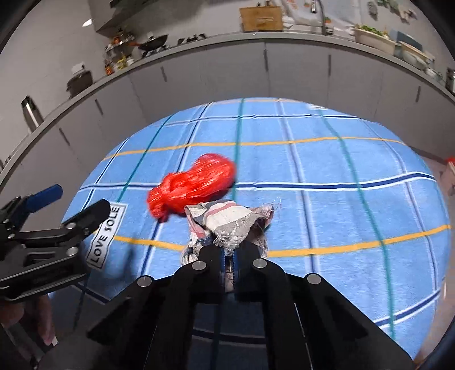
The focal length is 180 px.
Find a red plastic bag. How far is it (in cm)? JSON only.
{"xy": [193, 185], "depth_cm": 17.5}
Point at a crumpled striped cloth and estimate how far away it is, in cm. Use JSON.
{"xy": [227, 219], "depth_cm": 12.0}
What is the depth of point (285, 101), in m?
0.335
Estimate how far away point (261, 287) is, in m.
0.068
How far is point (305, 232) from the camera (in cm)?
15.1
